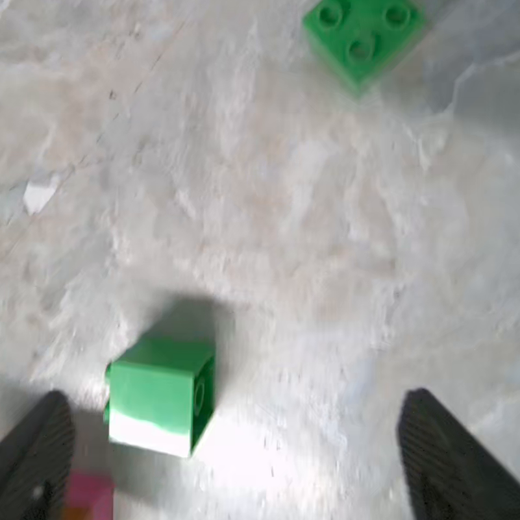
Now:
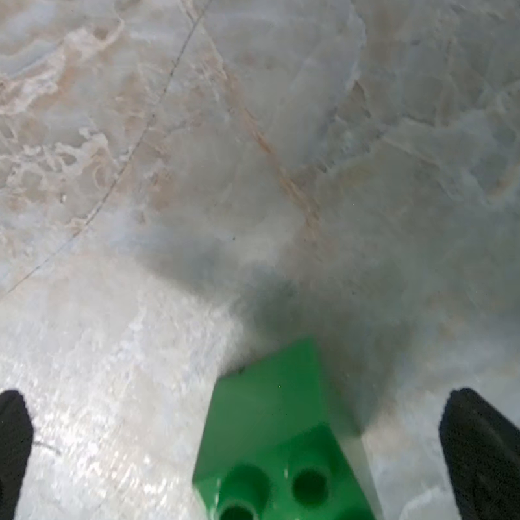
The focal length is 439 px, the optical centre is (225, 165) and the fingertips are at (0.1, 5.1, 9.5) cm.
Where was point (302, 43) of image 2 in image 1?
out of view
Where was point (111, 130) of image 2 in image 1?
out of view
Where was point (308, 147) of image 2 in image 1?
out of view
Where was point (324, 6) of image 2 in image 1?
out of view
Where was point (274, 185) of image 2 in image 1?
out of view
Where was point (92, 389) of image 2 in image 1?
[234, 80]
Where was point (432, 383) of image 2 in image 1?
out of view
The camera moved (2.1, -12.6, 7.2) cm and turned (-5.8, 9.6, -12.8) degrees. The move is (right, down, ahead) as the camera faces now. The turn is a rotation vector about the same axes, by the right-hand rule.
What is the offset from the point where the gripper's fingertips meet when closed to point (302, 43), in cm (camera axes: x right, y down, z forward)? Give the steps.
Match in image 1: out of view, so can't triangulate
Estimated depth ≈ 12.4 cm
Right of the camera ≈ 2.2 cm
Down from the camera ≈ -3.2 cm
From the fingertips = (right, down, depth) - fingertips = (2.2, -3.2, 12.4) - (0.1, 5.1, 9.5) = (2.1, -8.3, 2.9) cm
If I closed now, would that point be between the fingertips? no
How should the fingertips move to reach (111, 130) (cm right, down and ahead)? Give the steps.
Match in image 1: out of view, so can't triangulate
Estimated depth ≈ 13.0 cm
Right of the camera = (x - centre x) * depth / focal length = (111 - 225) * 13.0 / 439 = -3.4 cm
Down from the camera = (y - centre y) * depth / focal length = (130 - 165) * 13.0 / 439 = -1.0 cm
From the fingertips = (right, down, depth) - fingertips = (-3.4, -1.0, 13.0) - (0.1, 5.1, 9.5) = (-3.5, -6.1, 3.5) cm
If I closed now, would that point be between the fingertips? no
